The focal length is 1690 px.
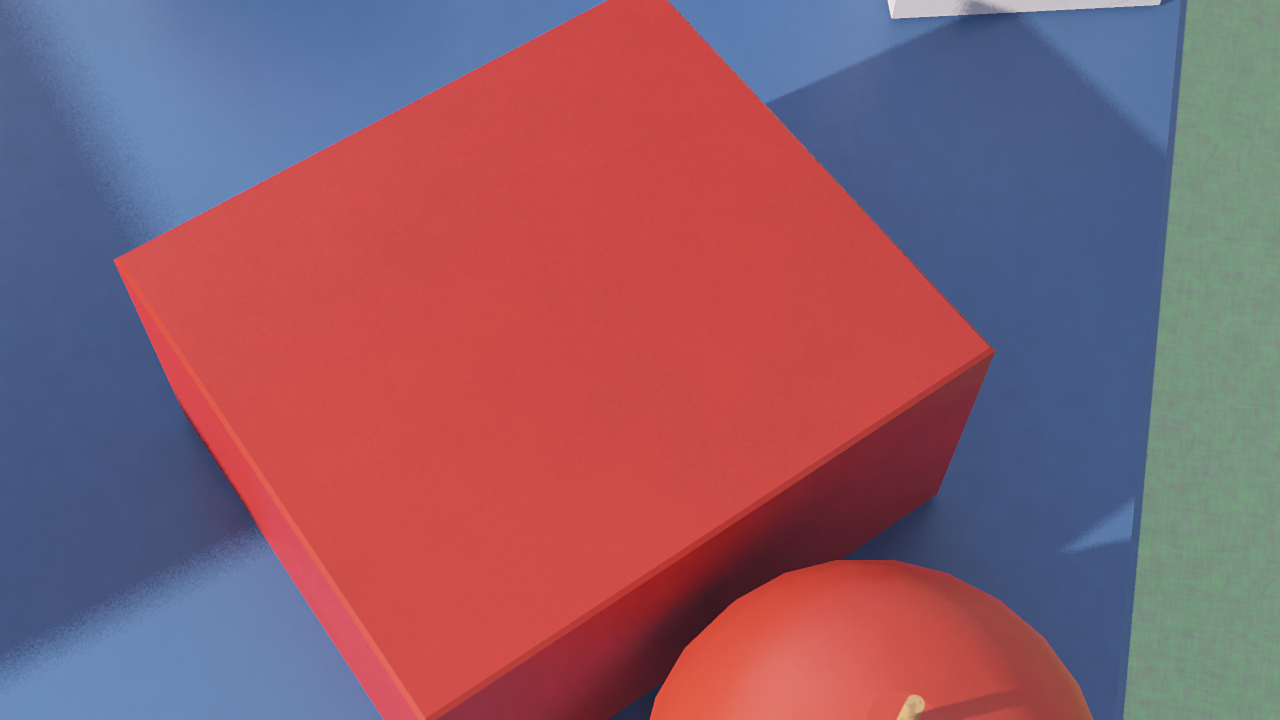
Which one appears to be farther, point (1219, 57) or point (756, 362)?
point (1219, 57)

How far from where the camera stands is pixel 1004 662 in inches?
9.56

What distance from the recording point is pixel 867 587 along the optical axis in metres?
0.250

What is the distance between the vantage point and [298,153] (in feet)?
1.185

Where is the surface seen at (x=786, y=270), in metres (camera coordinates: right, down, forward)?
(0.024, -0.015, 0.282)

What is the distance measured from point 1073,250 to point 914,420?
9.4 centimetres

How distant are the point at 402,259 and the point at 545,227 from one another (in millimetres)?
25

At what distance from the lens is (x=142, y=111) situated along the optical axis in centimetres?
36.6

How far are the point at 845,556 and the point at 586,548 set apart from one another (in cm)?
7.7

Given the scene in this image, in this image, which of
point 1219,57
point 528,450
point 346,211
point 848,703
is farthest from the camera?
point 1219,57

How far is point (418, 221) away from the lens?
0.285m

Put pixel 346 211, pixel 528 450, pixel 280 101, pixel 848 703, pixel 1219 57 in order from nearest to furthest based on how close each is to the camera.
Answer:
pixel 848 703
pixel 528 450
pixel 346 211
pixel 280 101
pixel 1219 57

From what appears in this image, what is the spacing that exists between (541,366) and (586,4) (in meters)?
0.139

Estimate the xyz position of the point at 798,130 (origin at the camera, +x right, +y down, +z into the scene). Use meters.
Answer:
(0.035, -0.050, 0.367)

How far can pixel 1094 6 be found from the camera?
38.5 centimetres

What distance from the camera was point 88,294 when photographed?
1.124 feet

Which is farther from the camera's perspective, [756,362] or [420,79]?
[420,79]

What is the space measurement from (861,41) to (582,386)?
5.76 inches

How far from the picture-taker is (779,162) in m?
0.293

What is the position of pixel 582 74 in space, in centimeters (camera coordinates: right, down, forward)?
(-1.0, -5.1, 30.1)

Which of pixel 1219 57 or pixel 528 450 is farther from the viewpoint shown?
pixel 1219 57

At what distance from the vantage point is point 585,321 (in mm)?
276

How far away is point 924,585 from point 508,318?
79mm
